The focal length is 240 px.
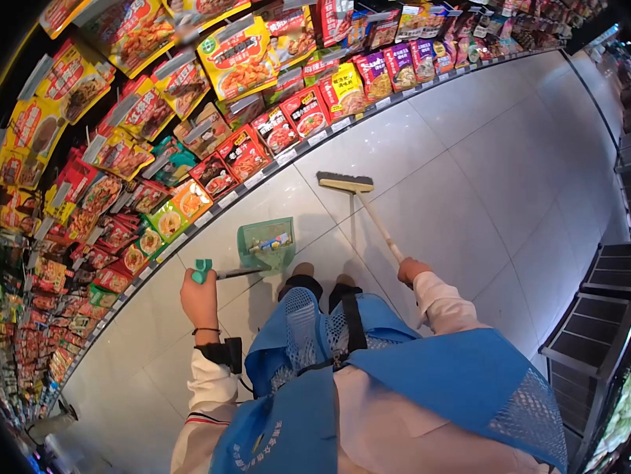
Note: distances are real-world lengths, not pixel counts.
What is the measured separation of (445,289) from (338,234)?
2.654ft

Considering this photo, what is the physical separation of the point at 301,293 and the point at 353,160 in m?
0.869

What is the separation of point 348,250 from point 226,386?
0.913m

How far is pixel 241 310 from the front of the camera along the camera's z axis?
1149mm

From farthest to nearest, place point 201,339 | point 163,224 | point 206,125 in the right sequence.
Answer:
point 163,224
point 206,125
point 201,339

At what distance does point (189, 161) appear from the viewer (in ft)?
2.666

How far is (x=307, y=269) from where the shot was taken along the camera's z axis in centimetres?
113.7

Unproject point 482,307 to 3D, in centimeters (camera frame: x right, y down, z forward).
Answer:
(100.6, 42.3, 116.9)

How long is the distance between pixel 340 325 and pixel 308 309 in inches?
5.42

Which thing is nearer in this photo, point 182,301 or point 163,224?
point 182,301

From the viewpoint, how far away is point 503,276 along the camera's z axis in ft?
3.745

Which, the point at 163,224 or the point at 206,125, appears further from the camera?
the point at 163,224

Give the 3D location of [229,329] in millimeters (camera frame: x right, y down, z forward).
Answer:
(-442, 461, 1117)

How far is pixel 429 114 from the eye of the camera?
3.950ft

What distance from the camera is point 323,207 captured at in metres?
1.195

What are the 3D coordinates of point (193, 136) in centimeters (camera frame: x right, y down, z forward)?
(-38.7, -31.8, 65.0)

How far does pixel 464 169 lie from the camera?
3.753 feet

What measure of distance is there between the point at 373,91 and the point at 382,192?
510 millimetres

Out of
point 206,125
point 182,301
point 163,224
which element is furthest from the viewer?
point 163,224

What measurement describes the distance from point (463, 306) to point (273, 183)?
1.060 m

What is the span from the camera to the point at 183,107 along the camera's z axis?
0.555 meters

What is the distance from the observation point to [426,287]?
15.83 inches
